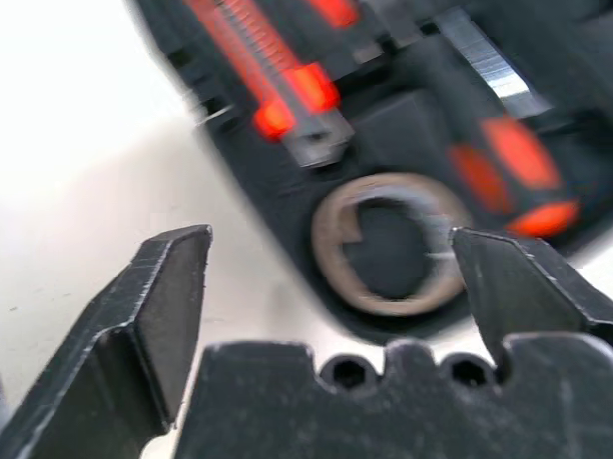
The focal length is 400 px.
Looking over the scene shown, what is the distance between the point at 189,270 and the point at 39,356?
10.1cm

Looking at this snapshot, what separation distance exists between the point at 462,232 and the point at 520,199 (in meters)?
0.052

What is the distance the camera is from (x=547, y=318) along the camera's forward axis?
0.222 ft

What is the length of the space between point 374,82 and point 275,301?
0.101 meters

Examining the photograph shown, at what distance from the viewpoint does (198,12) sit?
0.540 feet

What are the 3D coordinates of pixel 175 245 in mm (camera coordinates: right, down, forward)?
(-26, 3, 80)

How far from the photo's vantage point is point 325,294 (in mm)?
136

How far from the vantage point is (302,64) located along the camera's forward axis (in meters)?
0.161

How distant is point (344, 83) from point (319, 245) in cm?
7.2

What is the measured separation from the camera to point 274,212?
139 millimetres

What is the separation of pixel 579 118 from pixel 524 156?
36mm

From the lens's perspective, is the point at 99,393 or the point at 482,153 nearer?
the point at 99,393

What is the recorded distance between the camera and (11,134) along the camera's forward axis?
174 mm

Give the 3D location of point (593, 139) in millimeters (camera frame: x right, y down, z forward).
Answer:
(113, -36, 155)

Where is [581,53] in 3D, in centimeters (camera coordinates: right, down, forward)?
(11.1, -7.1, 15.9)

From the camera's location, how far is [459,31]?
0.168m

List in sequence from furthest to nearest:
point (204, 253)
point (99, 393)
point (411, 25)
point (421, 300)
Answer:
point (411, 25) → point (421, 300) → point (204, 253) → point (99, 393)

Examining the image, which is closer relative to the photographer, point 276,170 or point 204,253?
point 204,253

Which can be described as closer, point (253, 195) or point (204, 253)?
point (204, 253)

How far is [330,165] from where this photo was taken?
0.490 feet

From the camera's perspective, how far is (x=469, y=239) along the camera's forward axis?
0.098 meters

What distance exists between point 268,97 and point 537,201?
10.6 cm

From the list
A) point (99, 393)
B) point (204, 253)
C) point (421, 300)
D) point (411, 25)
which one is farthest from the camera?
point (411, 25)
